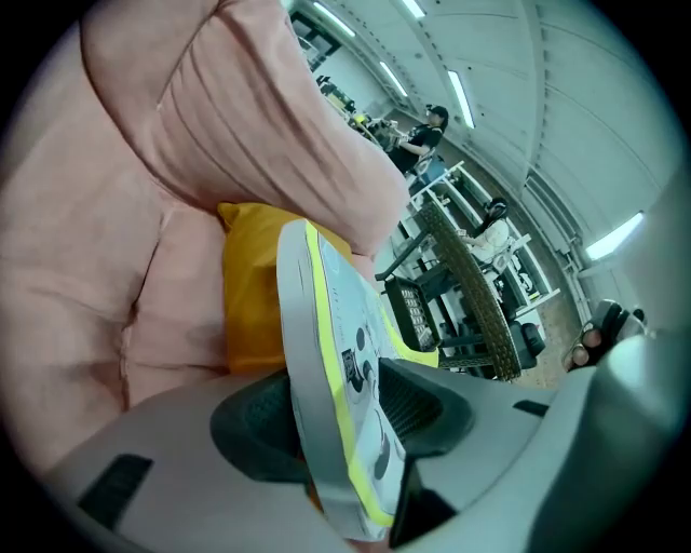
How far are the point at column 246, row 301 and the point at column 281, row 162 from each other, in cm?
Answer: 12.9 cm.
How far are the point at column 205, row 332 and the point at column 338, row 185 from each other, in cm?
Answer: 19.5 cm.
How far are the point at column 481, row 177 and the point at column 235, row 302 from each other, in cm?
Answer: 477.6 cm.
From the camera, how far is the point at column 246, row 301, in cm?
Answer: 11.1 cm.
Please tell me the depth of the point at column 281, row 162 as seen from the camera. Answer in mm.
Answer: 129 mm.
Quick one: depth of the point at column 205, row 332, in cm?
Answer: 10.5 cm.
